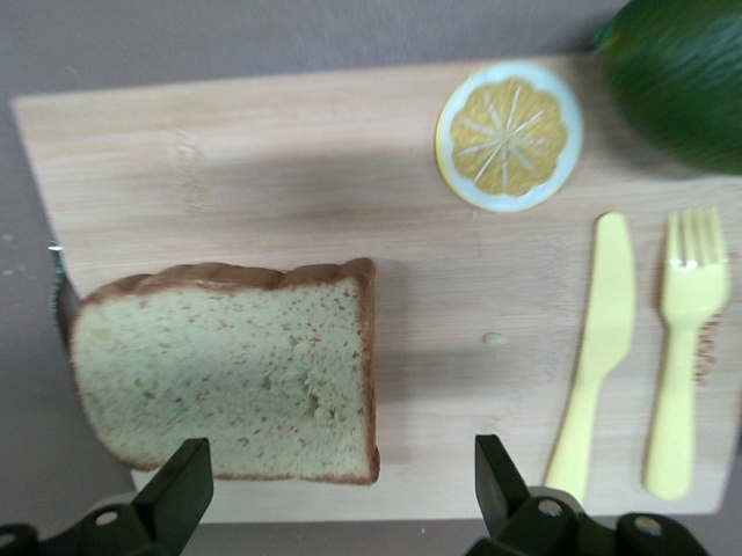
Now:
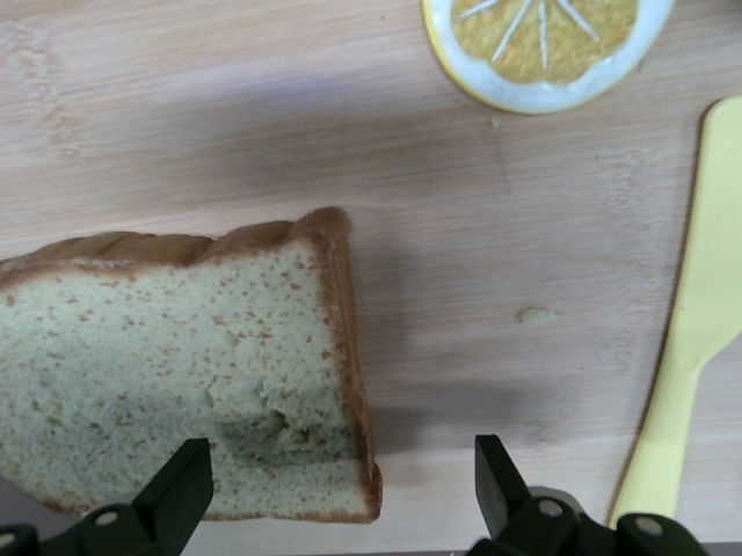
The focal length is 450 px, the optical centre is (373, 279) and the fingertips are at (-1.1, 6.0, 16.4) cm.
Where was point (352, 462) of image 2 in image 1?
[363, 435]
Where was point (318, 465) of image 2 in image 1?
[338, 436]
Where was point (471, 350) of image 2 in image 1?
[450, 360]
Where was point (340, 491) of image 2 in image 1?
[351, 458]
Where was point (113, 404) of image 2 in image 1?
[197, 384]
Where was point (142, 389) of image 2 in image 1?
[221, 374]
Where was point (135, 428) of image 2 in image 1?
[209, 403]
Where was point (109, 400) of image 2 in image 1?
[195, 380]
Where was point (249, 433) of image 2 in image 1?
[292, 410]
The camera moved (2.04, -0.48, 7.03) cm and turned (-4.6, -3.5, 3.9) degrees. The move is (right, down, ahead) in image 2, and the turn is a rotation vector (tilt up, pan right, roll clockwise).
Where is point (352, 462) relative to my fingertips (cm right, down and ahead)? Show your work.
Same point in image 1: (363, 435)
Lens distortion: small
With the camera's turn undone = (363, 435) rotated by (4.6, 3.5, -3.9) degrees = (400, 395)
Disparity in y = 395 − 462 = -67 px
Pixels from centre = 395 − 279 = 116 px
Depth = (focal length × move down − pixels from centre × move ahead) ÷ disparity = (450 × (-0.48) − 116 × 7.03) ÷ (-67) = (-216 − 815.48) ÷ (-67) = -1031.48 ÷ (-67) = 15.4 cm
Right of the camera = (x − centre x) × depth ÷ focal length = (352 − 373) × 15.4 ÷ 450 = -0.7 cm
Down from the camera = (y − centre y) × depth ÷ focal length = (462 − 279) × 15.4 ÷ 450 = 6.3 cm
Offset = (right, down, depth) − fingertips = (-0.7, 6.3, 15.4) − (-1.1, 6.0, 16.4) = (0.4, 0.3, -1.0) cm
Would the fingertips close on that exact spot? yes
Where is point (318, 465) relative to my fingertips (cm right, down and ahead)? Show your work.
Same point in image 1: (338, 436)
Lens distortion: small
With the camera's turn undone = (338, 436) rotated by (4.6, 3.5, -3.9) degrees = (375, 397)
Disparity in y = 397 − 465 = -68 px
Pixels from centre = 397 − 279 = 118 px
Depth = (focal length × move down − pixels from centre × move ahead) ÷ disparity = (450 × (-0.48) − 118 × 7.03) ÷ (-68) = (-216 − 829.54) ÷ (-68) = -1045.54 ÷ (-68) = 15.4 cm
Right of the camera = (x − centre x) × depth ÷ focal length = (318 − 373) × 15.4 ÷ 450 = -1.9 cm
Down from the camera = (y − centre y) × depth ÷ focal length = (465 − 279) × 15.4 ÷ 450 = 6.4 cm
Offset = (right, down, depth) − fingertips = (-1.9, 6.4, 15.4) − (-1.1, 6.0, 16.4) = (-0.8, 0.4, -1.0) cm
Would the fingertips close on that exact spot? yes
